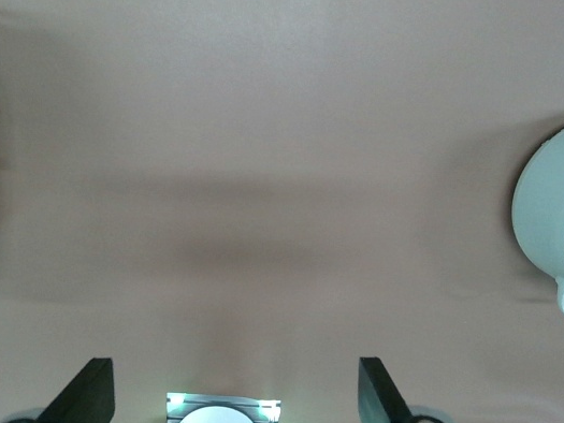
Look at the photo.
The estimated depth of the pot at (550, 206) from the camera is 522 mm.
The estimated depth of point (217, 307) from the camera is 648 mm.
The camera depth at point (287, 63) is 544 mm.
